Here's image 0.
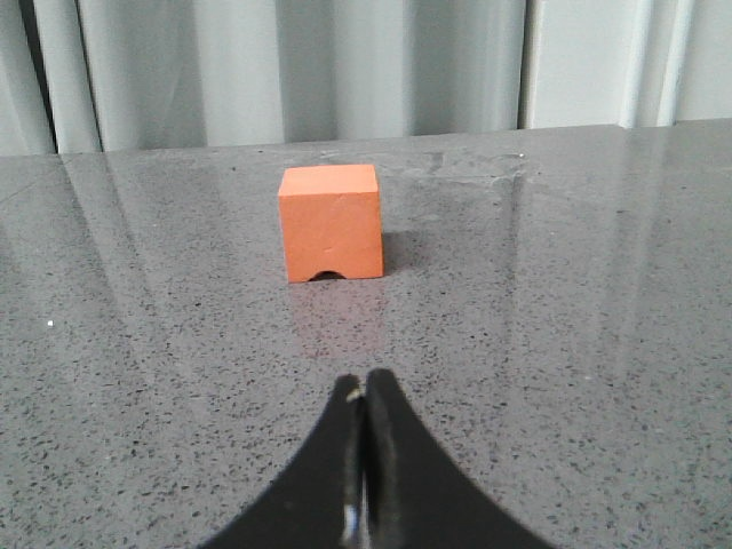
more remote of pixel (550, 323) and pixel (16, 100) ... Pixel (16, 100).
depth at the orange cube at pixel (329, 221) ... 13.7 inches.
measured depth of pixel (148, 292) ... 14.2 inches.
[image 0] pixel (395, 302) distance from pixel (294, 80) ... 17.7 inches.
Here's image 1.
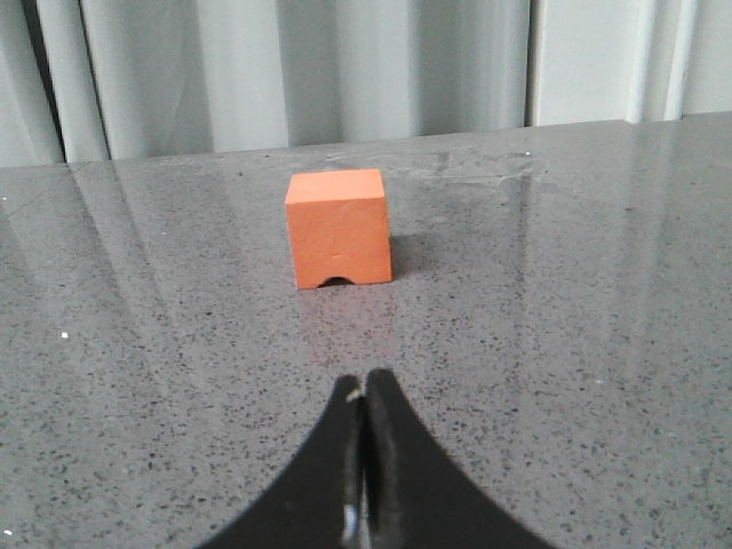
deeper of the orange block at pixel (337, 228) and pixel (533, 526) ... The orange block at pixel (337, 228).
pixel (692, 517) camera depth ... 7.7 inches.
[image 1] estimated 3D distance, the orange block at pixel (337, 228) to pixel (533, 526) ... 8.0 inches.
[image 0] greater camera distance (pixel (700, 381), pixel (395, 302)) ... Pixel (395, 302).
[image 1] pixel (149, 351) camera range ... 12.3 inches.
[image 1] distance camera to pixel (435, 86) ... 27.6 inches.
